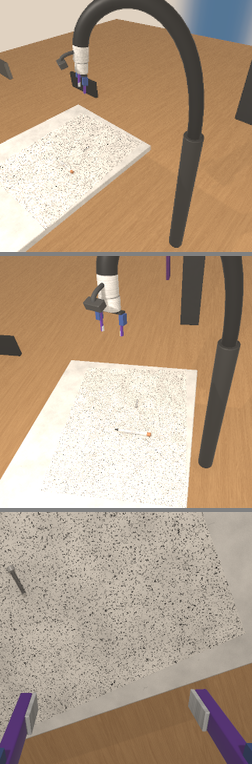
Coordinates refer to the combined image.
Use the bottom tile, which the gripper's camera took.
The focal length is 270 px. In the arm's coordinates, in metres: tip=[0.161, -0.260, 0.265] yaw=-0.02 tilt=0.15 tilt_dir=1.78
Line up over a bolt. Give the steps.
Bolt: at (15, 577)
Where the gripper would land: (103, 619)
Offset right in the image ≈ -0.106 m
Offset up in the image ≈ 0.054 m
Image right, in the arm's axes = (cos(yaw), sin(yaw)) = (cos(-0.02), sin(-0.02)) = (1.000, -0.020)
Image up, in the arm's axes = (-sin(yaw), cos(yaw)) = (0.020, 1.000)
Move = offset right × image right + offset up × image up = -0.106 × (1.000, -0.020) + 0.054 × (0.020, 1.000) = (-0.105, 0.056) m
Goal = tip + move = (0.161, -0.260) + (-0.105, 0.056) = (0.056, -0.204) m
Length of the move = √((-0.105)² + 0.056²) = 0.119 m
Already lined up (within 0.02 m)? 0.119 ≥ 0.02, so no
